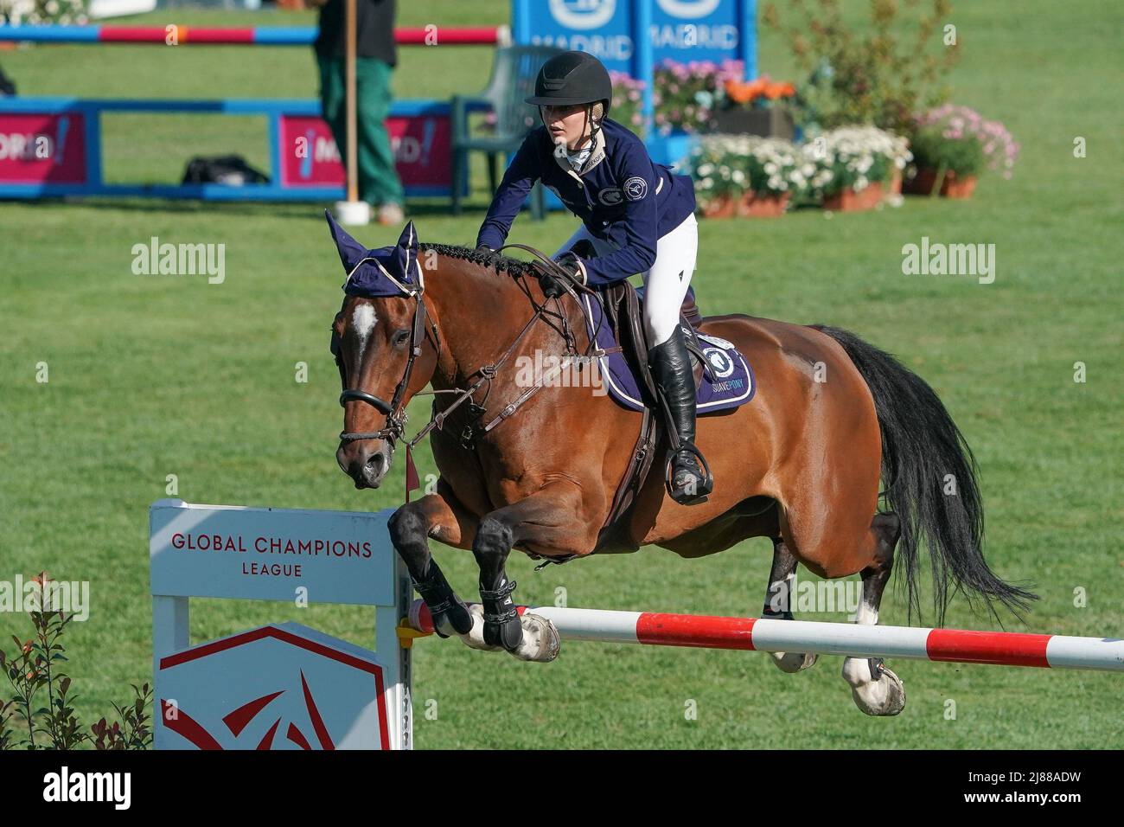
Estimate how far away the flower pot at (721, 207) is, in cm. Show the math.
Opposite edges: (699, 207), (736, 207)
Actual span: about 40.1 cm
Span in pixels = 736 - 699 = 37 px
Focal length: about 1740 px
Depth = focal length * actual span / span in pixels = 1740 * 40.1 / 37 = 1885.8 cm
